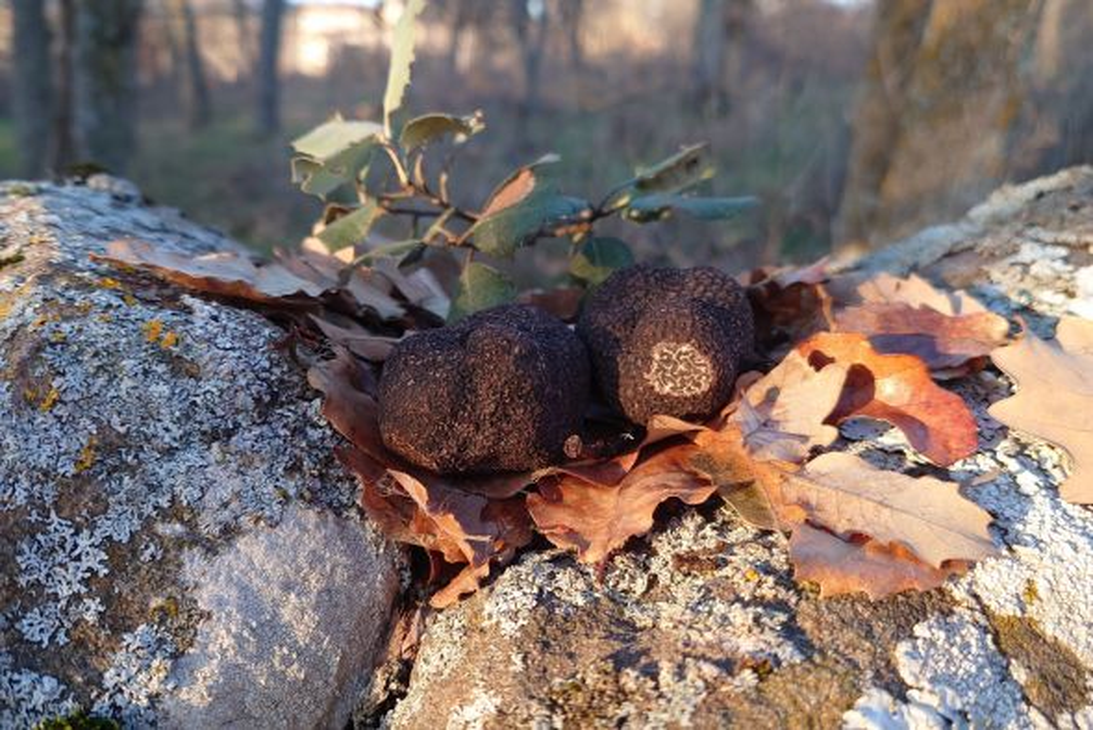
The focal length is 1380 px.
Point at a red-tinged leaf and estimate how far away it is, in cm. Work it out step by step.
Pixel: (614, 504)
Opposite edges: (540, 528), (701, 477)
Apparent size = sqrt((701 - 540)^2 + (528 - 477)^2) = 169 px
True size ≈ 4.6 cm
Distance = focal length * true size / apparent size = 1380 * 4.6 / 169 = 37.6 cm
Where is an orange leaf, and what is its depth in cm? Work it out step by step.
Pixel: (890, 508)
Opposite edges: (786, 477), (990, 538)
Apparent size = sqrt((990 - 786)^2 + (538 - 477)^2) = 213 px
True size ≈ 5.5 cm
Distance = focal length * true size / apparent size = 1380 * 5.5 / 213 = 35.6 cm
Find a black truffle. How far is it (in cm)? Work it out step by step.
Pixel: (486, 393)
Opposite edges: (380, 417), (590, 369)
Apparent size = sqrt((590 - 380)^2 + (417 - 369)^2) = 215 px
True size ≈ 5.8 cm
Distance = focal length * true size / apparent size = 1380 * 5.8 / 215 = 37.2 cm
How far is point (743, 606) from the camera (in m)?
0.349
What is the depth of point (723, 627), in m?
0.344
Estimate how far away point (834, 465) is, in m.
0.366
